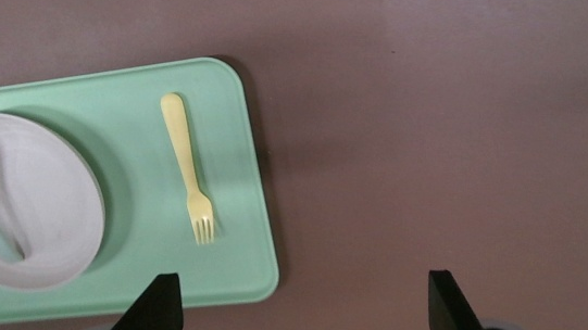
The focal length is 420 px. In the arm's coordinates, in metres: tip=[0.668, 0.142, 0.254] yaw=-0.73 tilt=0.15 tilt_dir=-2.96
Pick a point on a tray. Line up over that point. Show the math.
Tray: at (107, 112)
Spot straight below the gripper: (343, 124)
Offset right in the image ~ -0.237 m
Offset up in the image ~ 0.012 m
Image right, in the arm's axes = (cos(yaw), sin(yaw)) = (cos(-0.73), sin(-0.73)) = (0.745, -0.667)
Image up, in the arm's axes = (-sin(yaw), cos(yaw)) = (0.667, 0.745)
Move = offset right * image right + offset up * image up = -0.237 * (0.745, -0.667) + 0.012 * (0.667, 0.745) = (-0.169, 0.167) m
New position = tip + move = (0.668, 0.142) + (-0.169, 0.167) = (0.499, 0.309) m
Distance to move = sqrt((-0.169)**2 + 0.167**2) = 0.238 m
Lined up before the move (within 0.02 m)? 0.238 >= 0.02, so no
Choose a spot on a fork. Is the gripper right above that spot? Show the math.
Fork: at (201, 214)
Spot straight below the gripper: (343, 124)
Offset right in the image ~ -0.148 m
Offset up in the image ~ -0.097 m
Image right, in the arm's axes = (cos(yaw), sin(yaw)) = (cos(-0.73), sin(-0.73)) = (0.745, -0.667)
Image up, in the arm's axes = (-sin(yaw), cos(yaw)) = (0.667, 0.745)
Move = offset right * image right + offset up * image up = -0.148 * (0.745, -0.667) + (-0.097) * (0.667, 0.745) = (-0.175, 0.026) m
New position = tip + move = (0.668, 0.142) + (-0.175, 0.026) = (0.493, 0.168) m
Distance to move = sqrt((-0.175)**2 + 0.026**2) = 0.177 m
Lined up (within 0.02 m)? 0.177 >= 0.02, so no
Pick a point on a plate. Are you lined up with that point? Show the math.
Plate: at (46, 204)
Spot straight below the gripper: (343, 124)
Offset right in the image ~ -0.319 m
Offset up in the image ~ -0.090 m
Image right, in the arm's axes = (cos(yaw), sin(yaw)) = (cos(-0.73), sin(-0.73)) = (0.745, -0.667)
Image up, in the arm's axes = (-sin(yaw), cos(yaw)) = (0.667, 0.745)
Move = offset right * image right + offset up * image up = -0.319 * (0.745, -0.667) + (-0.090) * (0.667, 0.745) = (-0.298, 0.146) m
New position = tip + move = (0.668, 0.142) + (-0.298, 0.146) = (0.370, 0.288) m
Distance to move = sqrt((-0.298)**2 + 0.146**2) = 0.332 m
Lined up (within 0.02 m)? 0.332 >= 0.02, so no
